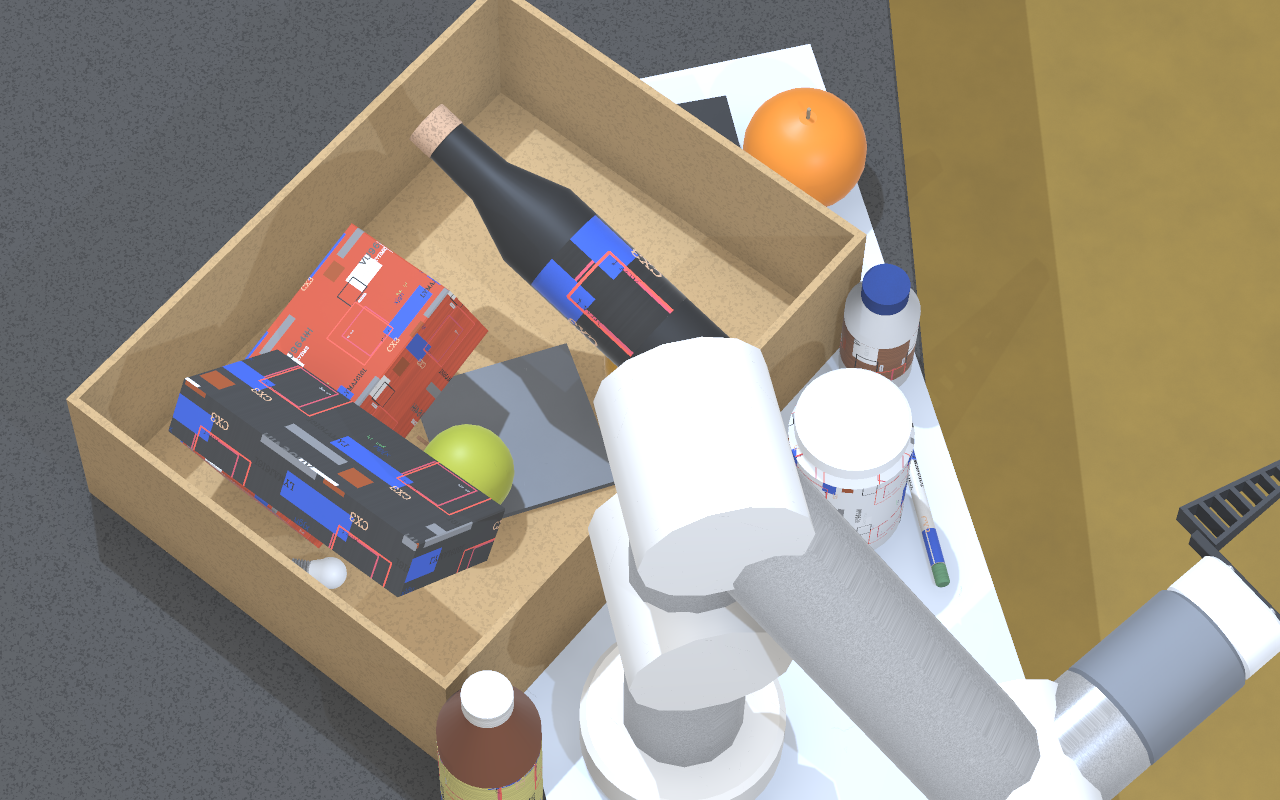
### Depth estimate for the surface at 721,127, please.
2.38 m

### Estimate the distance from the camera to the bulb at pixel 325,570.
2.24 m

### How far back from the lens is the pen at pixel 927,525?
2.28 m

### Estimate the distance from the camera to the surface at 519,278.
2.37 m

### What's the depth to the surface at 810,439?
2.18 m

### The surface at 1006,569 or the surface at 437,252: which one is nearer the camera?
the surface at 437,252

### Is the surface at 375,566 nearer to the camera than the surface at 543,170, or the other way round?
the surface at 375,566

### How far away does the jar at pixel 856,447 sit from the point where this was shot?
2.18 m

